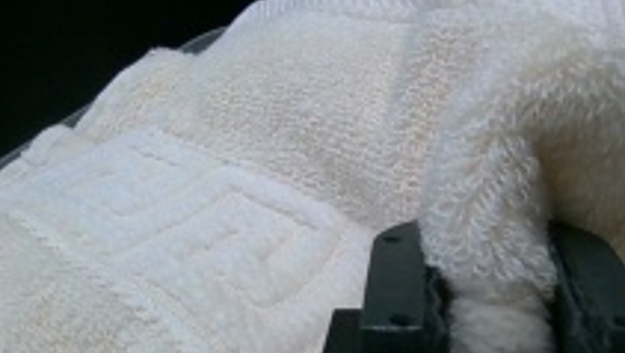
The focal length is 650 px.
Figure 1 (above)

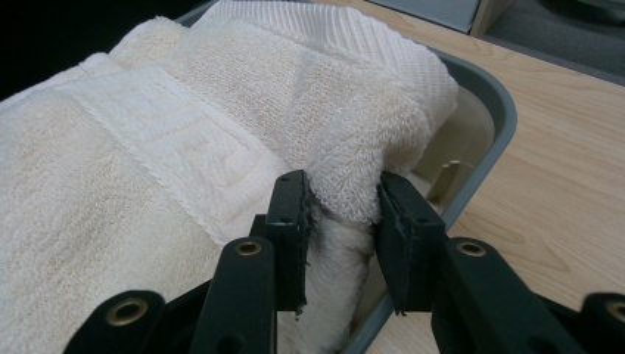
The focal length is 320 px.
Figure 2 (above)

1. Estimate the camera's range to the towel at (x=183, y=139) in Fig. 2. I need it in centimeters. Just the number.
13.0
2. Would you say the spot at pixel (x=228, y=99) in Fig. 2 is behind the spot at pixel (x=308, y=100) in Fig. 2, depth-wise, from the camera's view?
Yes.
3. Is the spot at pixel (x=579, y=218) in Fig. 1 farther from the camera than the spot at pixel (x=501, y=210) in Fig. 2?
No.
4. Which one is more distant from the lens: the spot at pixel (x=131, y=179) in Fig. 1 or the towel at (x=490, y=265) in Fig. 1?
spot at pixel (x=131, y=179) in Fig. 1
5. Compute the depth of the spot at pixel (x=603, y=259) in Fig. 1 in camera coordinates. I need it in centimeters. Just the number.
8.2
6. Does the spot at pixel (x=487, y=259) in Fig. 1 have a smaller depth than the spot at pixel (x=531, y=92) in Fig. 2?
Yes.
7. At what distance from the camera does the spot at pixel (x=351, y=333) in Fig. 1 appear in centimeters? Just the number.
8.2
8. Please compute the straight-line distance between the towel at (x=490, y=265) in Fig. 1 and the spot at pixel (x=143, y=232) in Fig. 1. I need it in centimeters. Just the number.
7.4
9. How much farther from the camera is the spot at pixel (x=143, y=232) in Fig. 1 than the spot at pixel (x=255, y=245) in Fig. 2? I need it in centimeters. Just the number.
6.4
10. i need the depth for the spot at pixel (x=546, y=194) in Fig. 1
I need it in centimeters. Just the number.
8.9
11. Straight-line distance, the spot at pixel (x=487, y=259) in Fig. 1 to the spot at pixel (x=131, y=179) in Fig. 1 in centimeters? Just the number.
9.3
